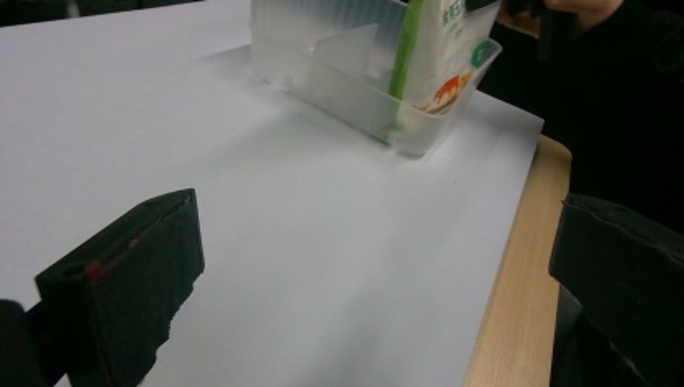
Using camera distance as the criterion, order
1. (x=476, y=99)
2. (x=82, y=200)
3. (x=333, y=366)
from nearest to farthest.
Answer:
(x=333, y=366) < (x=82, y=200) < (x=476, y=99)

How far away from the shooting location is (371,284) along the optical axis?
0.226 m

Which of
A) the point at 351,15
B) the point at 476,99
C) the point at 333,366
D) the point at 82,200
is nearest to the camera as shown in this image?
the point at 333,366

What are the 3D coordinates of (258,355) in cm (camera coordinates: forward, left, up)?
(17.9, 4.2, -8.1)

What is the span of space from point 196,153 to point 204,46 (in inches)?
8.06

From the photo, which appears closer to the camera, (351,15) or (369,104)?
(369,104)

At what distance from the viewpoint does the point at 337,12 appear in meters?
0.439

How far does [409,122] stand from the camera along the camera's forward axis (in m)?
0.310

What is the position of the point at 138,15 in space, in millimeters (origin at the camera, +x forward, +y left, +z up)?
(439, 253, 222)

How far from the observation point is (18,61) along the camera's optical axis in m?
0.315

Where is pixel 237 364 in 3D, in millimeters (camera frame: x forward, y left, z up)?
(174, 51, -84)

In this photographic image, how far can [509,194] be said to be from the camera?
1.096 feet

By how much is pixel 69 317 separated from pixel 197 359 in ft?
0.447

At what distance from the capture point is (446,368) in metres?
0.197

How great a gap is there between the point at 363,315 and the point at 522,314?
12.9 centimetres

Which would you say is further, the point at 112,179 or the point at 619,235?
the point at 112,179

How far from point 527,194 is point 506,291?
0.144 m

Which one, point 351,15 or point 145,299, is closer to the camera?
point 145,299

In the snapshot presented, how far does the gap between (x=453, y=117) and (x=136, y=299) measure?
1.095ft

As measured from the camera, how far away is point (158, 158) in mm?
266

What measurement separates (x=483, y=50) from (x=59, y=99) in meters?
0.382

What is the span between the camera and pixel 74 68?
327mm

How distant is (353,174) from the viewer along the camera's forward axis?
304 millimetres
